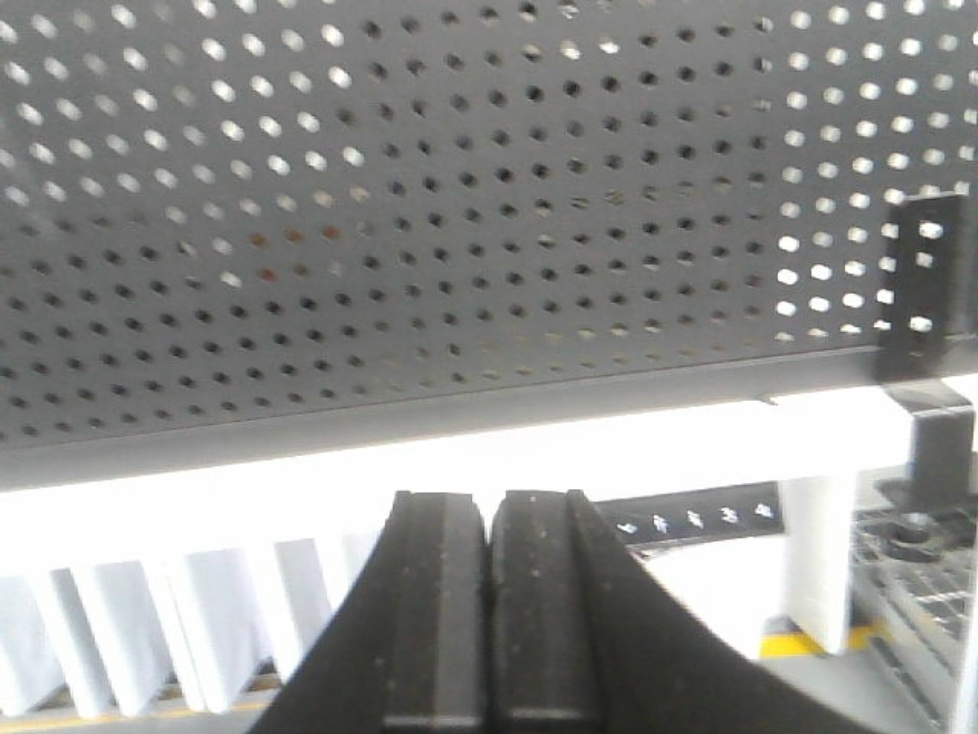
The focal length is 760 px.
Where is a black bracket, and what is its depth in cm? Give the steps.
Pixel: (922, 291)
Edges: (917, 199), (929, 509)
Apparent span = sqrt((929 - 917)^2 + (509 - 199)^2) = 310 px
Actual span: about 14.7 cm
Depth = focal length * actual span / apparent span = 760 * 14.7 / 310 = 36.0 cm
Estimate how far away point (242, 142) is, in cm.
32.3
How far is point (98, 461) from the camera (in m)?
0.380
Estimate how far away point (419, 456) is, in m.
0.379
